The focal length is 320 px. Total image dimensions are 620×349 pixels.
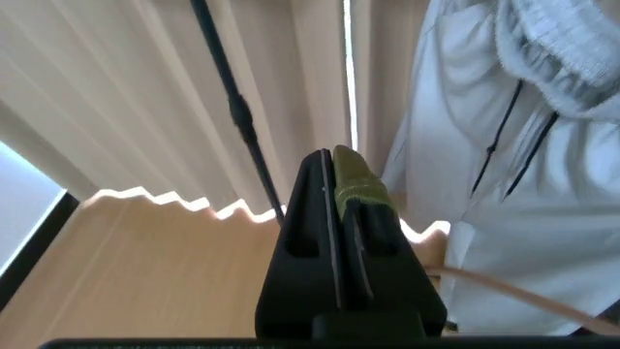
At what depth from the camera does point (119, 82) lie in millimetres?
844

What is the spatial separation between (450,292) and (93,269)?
147.1 cm

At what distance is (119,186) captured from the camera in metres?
1.54

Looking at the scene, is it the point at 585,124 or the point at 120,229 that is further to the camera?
the point at 120,229

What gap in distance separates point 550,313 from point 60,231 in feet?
6.44

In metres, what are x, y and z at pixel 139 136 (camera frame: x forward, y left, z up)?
(1.079, 0.572, 0.133)

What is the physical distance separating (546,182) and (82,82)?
1103 mm

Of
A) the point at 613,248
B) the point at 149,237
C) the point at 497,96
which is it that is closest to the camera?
the point at 613,248

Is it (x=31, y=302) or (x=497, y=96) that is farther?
(x=31, y=302)

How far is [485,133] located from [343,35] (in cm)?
32.8

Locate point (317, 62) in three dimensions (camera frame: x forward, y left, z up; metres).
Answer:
(0.707, -0.024, 0.252)

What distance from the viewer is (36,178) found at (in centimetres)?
149.6

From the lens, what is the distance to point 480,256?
0.60 m

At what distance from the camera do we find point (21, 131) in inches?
49.40

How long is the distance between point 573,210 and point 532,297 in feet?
0.44

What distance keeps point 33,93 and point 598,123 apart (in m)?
1.39

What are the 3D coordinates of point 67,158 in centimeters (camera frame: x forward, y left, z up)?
(143.0, 109.3, 7.5)

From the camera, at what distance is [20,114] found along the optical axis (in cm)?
117.5

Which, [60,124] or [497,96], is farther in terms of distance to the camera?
[60,124]

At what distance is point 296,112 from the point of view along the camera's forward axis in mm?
857

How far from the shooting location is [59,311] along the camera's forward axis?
131.9 cm

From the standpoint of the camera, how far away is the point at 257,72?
0.72 m

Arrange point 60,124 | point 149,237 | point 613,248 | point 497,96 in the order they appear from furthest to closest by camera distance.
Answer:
point 149,237, point 60,124, point 497,96, point 613,248
